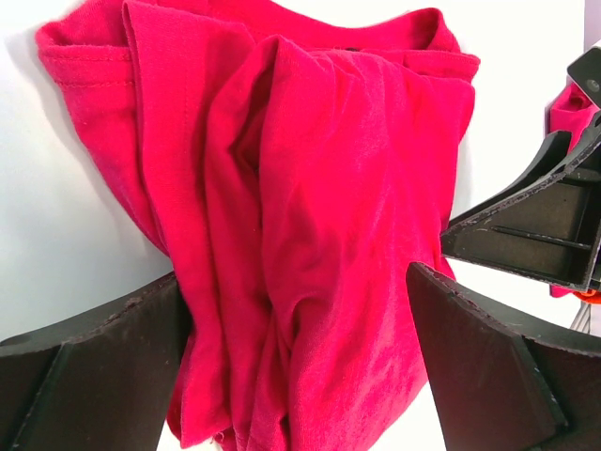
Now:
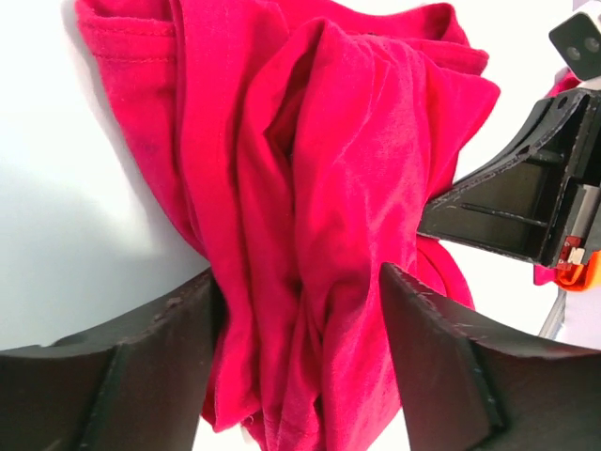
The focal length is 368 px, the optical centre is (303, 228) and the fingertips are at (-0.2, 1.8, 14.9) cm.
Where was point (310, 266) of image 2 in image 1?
[277, 282]
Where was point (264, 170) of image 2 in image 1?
[229, 186]
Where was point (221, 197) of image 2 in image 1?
[188, 213]
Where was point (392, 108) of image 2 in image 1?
[360, 120]
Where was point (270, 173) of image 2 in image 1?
[236, 189]
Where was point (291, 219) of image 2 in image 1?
[259, 234]
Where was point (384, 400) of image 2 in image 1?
[364, 424]
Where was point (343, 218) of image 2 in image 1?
[313, 233]
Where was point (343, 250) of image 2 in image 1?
[311, 266]
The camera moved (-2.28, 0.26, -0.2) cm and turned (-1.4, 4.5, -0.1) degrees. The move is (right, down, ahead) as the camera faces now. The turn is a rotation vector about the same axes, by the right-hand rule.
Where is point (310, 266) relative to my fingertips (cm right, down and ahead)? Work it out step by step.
In image 1: (277, 282)
Lens distortion: small
Corrected for the turn = (277, 282) rotated by (1.4, -4.5, 0.1) degrees = (248, 273)
Shift in x = 248 - 310 = -62 px
Pixels from centre = 248 - 303 = -55 px
Depth = (focal length · move right - pixels from centre · move ahead) / shift = (368 · (-2.28) - (-55) · (-0.2)) / (-62) = (-839.04 - 11) / (-62) = -850.04 / (-62) = 13.7 cm
Right of the camera = (x - centre x) · depth / focal length = (310 - 303) · 13.7 / 368 = 0.3 cm
Down from the camera = (y - centre y) · depth / focal length = (266 - 228) · 13.7 / 368 = 1.4 cm
From the fingertips = (right, down, depth) - fingertips = (0.3, 1.4, 13.7) - (-0.2, 1.8, 14.9) = (0.5, -0.4, -1.2) cm
Is that point where the fingertips would close? maybe
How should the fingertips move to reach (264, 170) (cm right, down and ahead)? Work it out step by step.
In image 1: (229, 186)
Lens distortion: small
Corrected for the turn = (229, 186) rotated by (1.4, -4.5, 0.1) degrees = (198, 176)
Shift in x = 198 - 264 = -66 px
Pixels from centre = 198 - 303 = -105 px
Depth = (focal length · move right - pixels from centre · move ahead) / shift = (368 · (-2.28) - (-105) · (-0.2)) / (-66) = (-839.04 - 21) / (-66) = -860.04 / (-66) = 13.0 cm
Right of the camera = (x - centre x) · depth / focal length = (264 - 303) · 13.0 / 368 = -1.4 cm
Down from the camera = (y - centre y) · depth / focal length = (170 - 228) · 13.0 / 368 = -2.0 cm
From the fingertips = (right, down, depth) - fingertips = (-1.4, -2.0, 13.0) - (-0.2, 1.8, 14.9) = (-1.2, -3.8, -1.9) cm
Is that point where the fingertips would close? no
